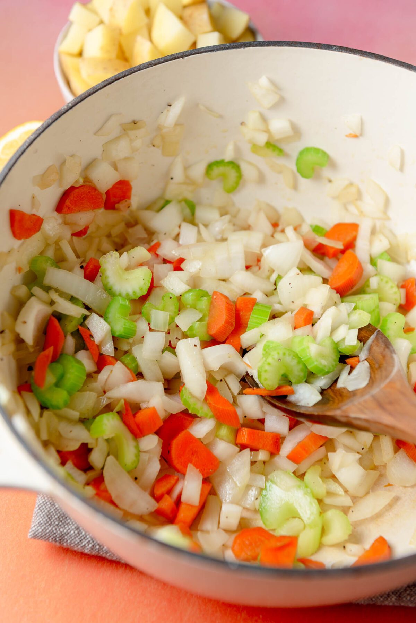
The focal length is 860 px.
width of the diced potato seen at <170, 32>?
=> 2 centimeters.
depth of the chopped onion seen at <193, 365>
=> 42 centimeters.
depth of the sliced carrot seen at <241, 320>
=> 44 centimeters.
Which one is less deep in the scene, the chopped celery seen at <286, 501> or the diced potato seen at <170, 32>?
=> The chopped celery.
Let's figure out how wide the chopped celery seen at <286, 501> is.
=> 3 centimeters.
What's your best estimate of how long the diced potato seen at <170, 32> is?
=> 3 centimeters.
